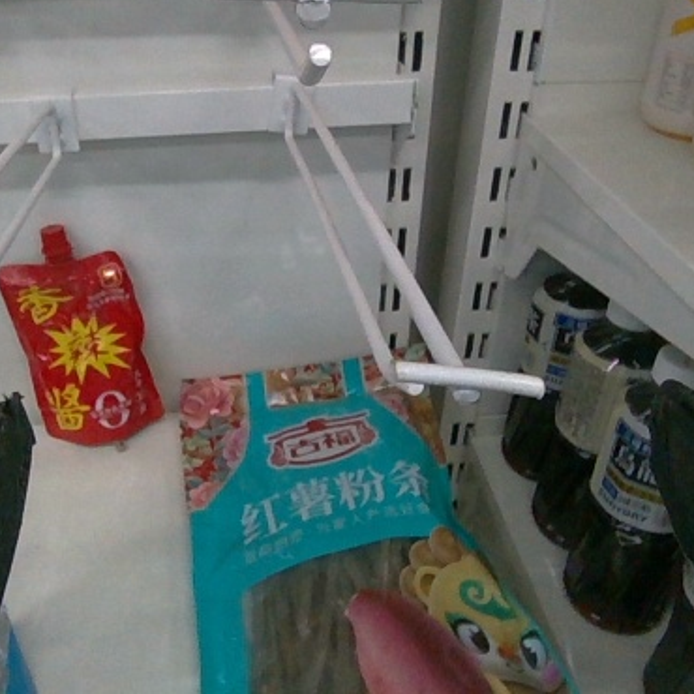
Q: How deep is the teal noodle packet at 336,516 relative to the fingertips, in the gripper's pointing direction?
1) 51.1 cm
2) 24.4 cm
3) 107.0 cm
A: 2
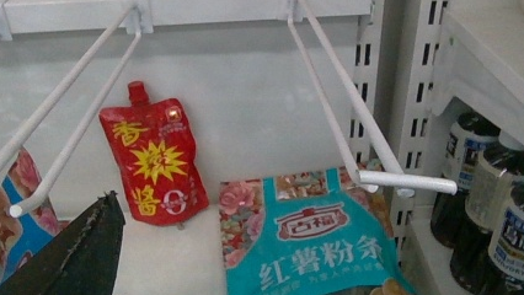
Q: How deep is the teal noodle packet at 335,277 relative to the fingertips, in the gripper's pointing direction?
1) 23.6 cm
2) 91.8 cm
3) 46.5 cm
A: 1
